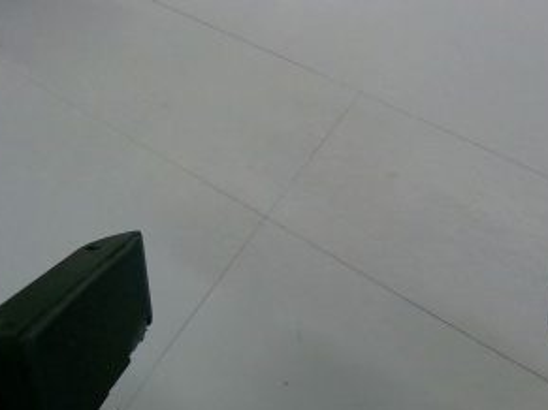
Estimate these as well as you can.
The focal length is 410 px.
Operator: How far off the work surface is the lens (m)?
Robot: About 0.183 m.
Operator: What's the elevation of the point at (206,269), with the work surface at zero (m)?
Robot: About 0.000 m.
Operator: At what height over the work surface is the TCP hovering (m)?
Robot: About 0.077 m.
